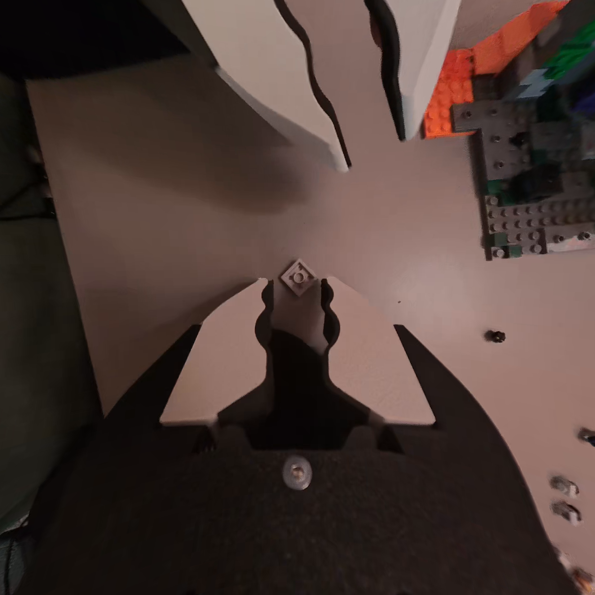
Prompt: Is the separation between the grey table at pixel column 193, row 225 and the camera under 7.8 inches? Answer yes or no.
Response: yes

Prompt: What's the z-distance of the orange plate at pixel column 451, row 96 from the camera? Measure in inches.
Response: 6.1

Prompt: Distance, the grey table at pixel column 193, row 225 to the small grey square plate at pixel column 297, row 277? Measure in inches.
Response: 2.8

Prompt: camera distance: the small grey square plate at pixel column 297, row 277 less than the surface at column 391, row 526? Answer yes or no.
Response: no

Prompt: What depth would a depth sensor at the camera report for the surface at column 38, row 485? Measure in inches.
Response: 5.8

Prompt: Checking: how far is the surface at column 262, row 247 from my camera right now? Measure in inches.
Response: 6.0

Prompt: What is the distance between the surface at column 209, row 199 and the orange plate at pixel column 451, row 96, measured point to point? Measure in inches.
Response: 6.4

